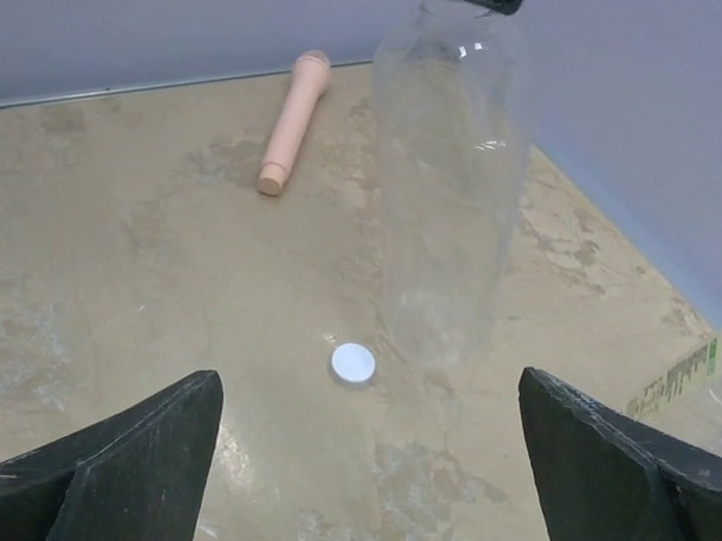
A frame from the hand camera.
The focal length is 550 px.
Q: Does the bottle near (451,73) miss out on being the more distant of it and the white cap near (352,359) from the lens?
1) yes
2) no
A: 1
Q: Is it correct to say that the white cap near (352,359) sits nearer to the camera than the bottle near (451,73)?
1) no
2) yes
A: 1
